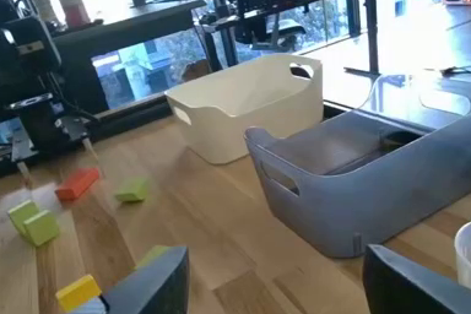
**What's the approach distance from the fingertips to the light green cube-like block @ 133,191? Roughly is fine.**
34 cm.

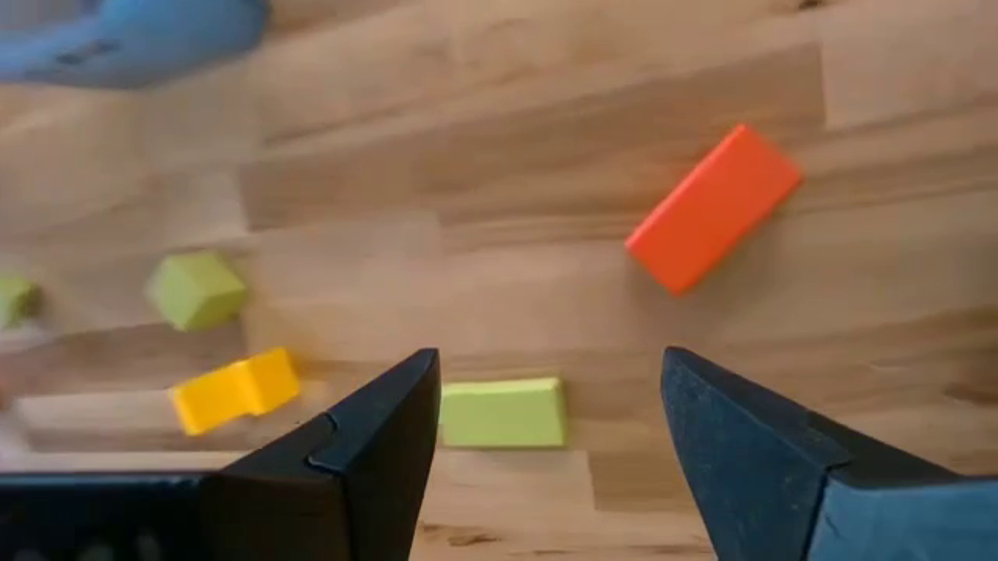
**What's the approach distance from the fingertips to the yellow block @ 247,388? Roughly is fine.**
14 cm.

